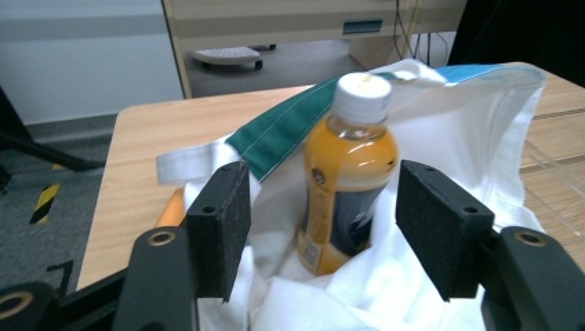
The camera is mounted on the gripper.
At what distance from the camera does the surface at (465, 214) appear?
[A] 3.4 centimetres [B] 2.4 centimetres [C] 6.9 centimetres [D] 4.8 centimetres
[C]
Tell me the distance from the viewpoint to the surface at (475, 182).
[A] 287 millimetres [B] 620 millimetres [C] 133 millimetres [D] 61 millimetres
[A]
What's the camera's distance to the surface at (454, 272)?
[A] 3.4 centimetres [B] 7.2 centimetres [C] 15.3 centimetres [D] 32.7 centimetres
[B]
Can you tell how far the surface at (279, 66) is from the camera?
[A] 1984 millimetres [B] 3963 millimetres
[A]
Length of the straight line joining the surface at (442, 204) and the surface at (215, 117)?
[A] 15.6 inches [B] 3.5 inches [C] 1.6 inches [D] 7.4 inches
[A]
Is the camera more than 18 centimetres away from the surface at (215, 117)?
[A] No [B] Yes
[B]
